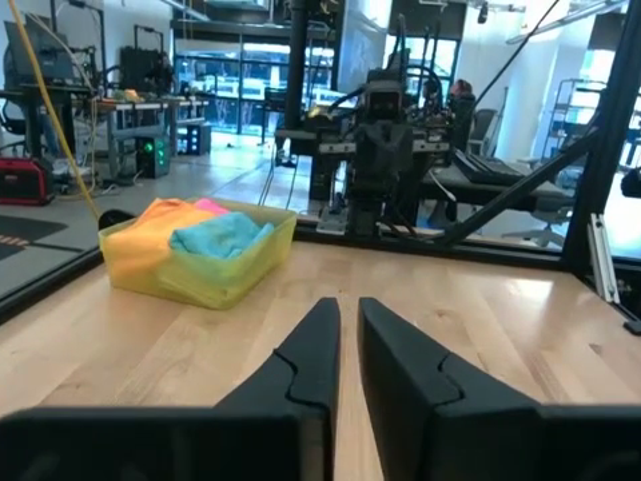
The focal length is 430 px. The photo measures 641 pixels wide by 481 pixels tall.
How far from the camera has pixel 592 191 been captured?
0.710 meters

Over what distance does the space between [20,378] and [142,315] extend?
0.133 m

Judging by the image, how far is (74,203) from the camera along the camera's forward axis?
3705 millimetres

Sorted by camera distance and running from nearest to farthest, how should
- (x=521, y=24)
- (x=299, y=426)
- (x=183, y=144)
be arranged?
1. (x=299, y=426)
2. (x=521, y=24)
3. (x=183, y=144)

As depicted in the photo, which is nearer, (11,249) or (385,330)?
(385,330)

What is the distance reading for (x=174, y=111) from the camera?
184.23 inches

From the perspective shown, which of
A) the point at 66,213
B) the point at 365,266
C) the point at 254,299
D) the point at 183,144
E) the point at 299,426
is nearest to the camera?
the point at 299,426

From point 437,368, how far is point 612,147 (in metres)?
0.772

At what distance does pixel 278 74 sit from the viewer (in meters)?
4.725

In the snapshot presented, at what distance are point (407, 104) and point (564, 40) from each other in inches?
175.98

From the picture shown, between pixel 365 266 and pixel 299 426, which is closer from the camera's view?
pixel 299 426

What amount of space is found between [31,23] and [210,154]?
2127mm

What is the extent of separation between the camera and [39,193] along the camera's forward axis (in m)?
3.500

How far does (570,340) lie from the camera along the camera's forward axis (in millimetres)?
511

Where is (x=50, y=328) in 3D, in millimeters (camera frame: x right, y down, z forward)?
(-280, 91, 436)

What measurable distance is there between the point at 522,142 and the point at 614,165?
4.044 metres

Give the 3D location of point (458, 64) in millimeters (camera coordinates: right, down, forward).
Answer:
(1294, -1648, 4091)

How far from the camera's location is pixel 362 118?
63.8 cm

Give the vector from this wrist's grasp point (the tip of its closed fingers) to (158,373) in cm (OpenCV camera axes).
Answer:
(-15.4, 10.0, 27.4)

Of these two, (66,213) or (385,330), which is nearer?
(385,330)

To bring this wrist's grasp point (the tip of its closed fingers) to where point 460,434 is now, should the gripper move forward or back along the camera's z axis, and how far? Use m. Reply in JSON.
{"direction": "back", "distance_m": 0.058}

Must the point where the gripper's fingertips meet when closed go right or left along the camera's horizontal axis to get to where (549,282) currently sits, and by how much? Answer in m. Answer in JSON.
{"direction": "right", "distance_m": 0.351}

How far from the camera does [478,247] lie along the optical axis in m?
0.769

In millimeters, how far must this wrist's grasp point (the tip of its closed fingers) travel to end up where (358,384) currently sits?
310

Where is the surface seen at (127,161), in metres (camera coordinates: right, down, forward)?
(-1.938, -0.797, 4.280)

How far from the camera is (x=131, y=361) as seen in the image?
397 mm

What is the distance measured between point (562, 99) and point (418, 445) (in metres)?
4.850
